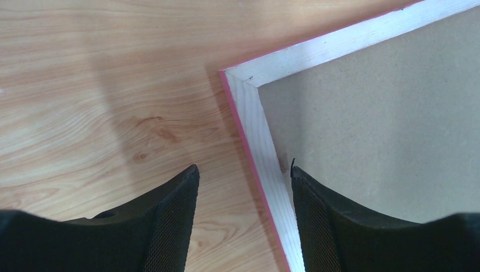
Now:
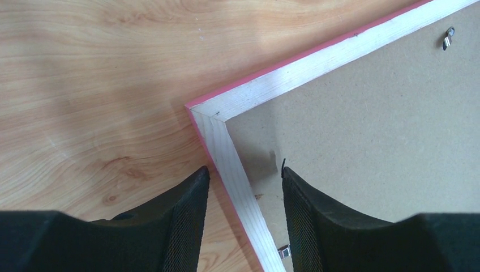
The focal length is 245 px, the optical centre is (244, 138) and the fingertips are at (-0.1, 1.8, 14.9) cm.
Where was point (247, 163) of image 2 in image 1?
[275, 135]
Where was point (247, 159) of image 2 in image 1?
[276, 131]
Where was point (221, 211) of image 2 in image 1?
[245, 182]
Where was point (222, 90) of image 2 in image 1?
[257, 55]
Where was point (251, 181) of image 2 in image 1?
[278, 154]
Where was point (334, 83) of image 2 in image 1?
[372, 60]
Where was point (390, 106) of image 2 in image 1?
[432, 92]
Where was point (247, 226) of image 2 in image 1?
[271, 202]
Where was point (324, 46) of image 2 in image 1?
[365, 18]
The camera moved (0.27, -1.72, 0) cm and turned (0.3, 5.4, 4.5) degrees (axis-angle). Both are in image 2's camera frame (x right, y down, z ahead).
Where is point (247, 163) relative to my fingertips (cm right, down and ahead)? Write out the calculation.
Match in image 1: (275, 135)
Lens distortion: small
With the camera's turn undone = (275, 135) rotated by (-0.3, -5.4, -4.5) degrees = (251, 135)
Parallax in y = 135 - 163 = -28 px
Pixels from centre = 135 - 138 = -3 px
Depth = (focal length * move down - pixels from centre * move ahead) / parallax = (245 * (-1.72) - (-3) * 0) / (-28) = (-421.4 - 0) / (-28) = -421.4 / (-28) = 15.0 cm
Right of the camera = (x - centre x) * depth / focal length = (247 - 244) * 15.0 / 245 = 0.2 cm
Down from the camera = (y - centre y) * depth / focal length = (163 - 138) * 15.0 / 245 = 1.5 cm
From the fingertips = (right, down, depth) - fingertips = (0.2, 1.5, 15.0) - (-0.1, 1.8, 14.9) = (0.3, -0.3, 0.1) cm
Between the fingers? yes
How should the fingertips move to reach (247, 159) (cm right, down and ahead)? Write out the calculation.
Match in image 1: (276, 131)
Lens distortion: small
With the camera's turn undone = (276, 131) rotated by (-0.3, -5.4, -4.5) degrees = (252, 131)
Parallax in y = 131 - 159 = -28 px
Pixels from centre = 131 - 138 = -7 px
Depth = (focal length * move down - pixels from centre * move ahead) / parallax = (245 * (-1.72) - (-7) * 0) / (-28) = (-421.4 - 0) / (-28) = -421.4 / (-28) = 15.0 cm
Right of the camera = (x - centre x) * depth / focal length = (247 - 244) * 15.0 / 245 = 0.2 cm
Down from the camera = (y - centre y) * depth / focal length = (159 - 138) * 15.0 / 245 = 1.3 cm
From the fingertips = (right, down, depth) - fingertips = (0.2, 1.3, 15.0) - (-0.1, 1.8, 14.9) = (0.3, -0.5, 0.1) cm
Between the fingers? yes
